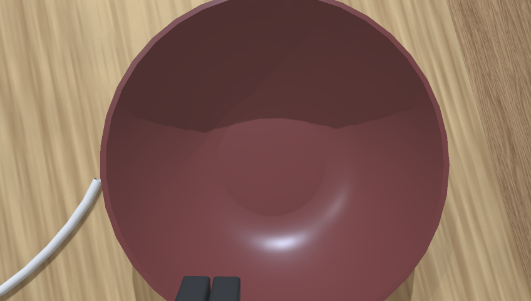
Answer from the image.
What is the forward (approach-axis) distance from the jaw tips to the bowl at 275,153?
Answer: 12.0 cm.
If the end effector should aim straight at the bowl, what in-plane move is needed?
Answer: Right: 2.7 cm, up: 1.0 cm.
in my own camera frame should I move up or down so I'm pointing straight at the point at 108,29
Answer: Up.
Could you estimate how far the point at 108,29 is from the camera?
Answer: 22.3 cm.
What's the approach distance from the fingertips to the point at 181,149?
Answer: 11.1 cm.
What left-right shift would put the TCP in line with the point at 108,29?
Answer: Left: 9.3 cm.
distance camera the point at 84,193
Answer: 21.3 cm.
